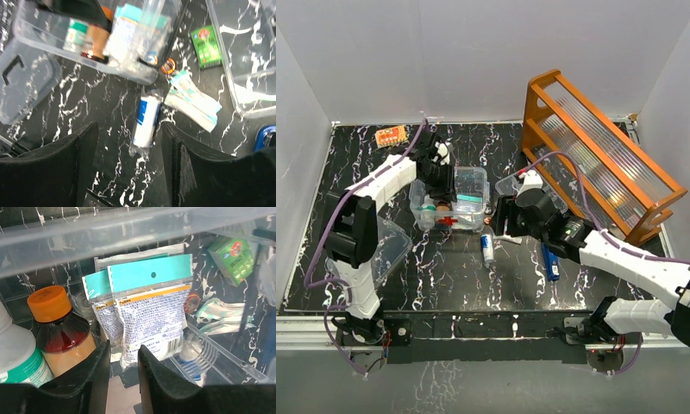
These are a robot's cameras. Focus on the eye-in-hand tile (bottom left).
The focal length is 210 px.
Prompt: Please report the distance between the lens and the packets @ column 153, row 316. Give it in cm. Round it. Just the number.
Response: 18

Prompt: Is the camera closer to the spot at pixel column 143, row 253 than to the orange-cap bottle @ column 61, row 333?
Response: No.

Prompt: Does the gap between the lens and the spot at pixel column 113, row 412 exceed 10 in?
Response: No.

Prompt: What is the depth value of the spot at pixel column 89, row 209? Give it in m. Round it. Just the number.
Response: 0.16

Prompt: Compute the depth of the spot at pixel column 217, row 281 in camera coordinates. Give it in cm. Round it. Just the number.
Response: 26

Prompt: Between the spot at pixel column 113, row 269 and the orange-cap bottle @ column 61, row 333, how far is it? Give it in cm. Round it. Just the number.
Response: 6

